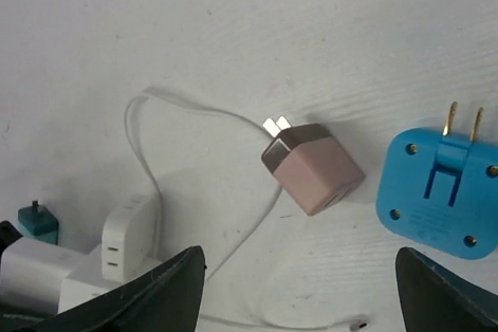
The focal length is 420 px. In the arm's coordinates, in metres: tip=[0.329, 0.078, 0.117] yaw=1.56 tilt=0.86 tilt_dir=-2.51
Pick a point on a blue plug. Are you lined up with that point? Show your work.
Blue plug: pixel (448, 185)
Where the gripper would land if it went straight down: (395, 212)
Gap right in the picture ≈ 0.027 m
Gap up in the picture ≈ 0.017 m
Picture right, in the arm's axes = (cos(yaw), sin(yaw)) = (cos(1.56), sin(1.56)) = (0.011, 1.000)
Picture up, in the arm's axes = (-sin(yaw), cos(yaw)) = (-1.000, 0.011)
Move = gap right × picture right + gap up × picture up = 0.027 × (0.011, 1.000) + 0.017 × (-1.000, 0.011) = (-0.017, 0.027) m
New position = tip + move = (0.329, 0.078) + (-0.017, 0.027) = (0.312, 0.105) m
Distance to move = √((-0.017)² + 0.027²) = 0.032 m
Lined up (within 0.02 m)? 0.032 ≥ 0.02, so no
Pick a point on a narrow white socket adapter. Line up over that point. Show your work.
Narrow white socket adapter: pixel (129, 232)
Where the gripper would land if it went straight down: (395, 212)
Gap right in the picture ≈ -0.186 m
Gap up in the picture ≈ -0.033 m
Picture right, in the arm's axes = (cos(yaw), sin(yaw)) = (cos(1.56), sin(1.56)) = (0.011, 1.000)
Picture up, in the arm's axes = (-sin(yaw), cos(yaw)) = (-1.000, 0.011)
Move = gap right × picture right + gap up × picture up = -0.186 × (0.011, 1.000) + (-0.033) × (-1.000, 0.011) = (0.031, -0.186) m
New position = tip + move = (0.329, 0.078) + (0.031, -0.186) = (0.360, -0.108) m
Distance to move = √(0.031² + (-0.186)²) = 0.189 m
Already lined up (within 0.02 m)? 0.189 ≥ 0.02, so no
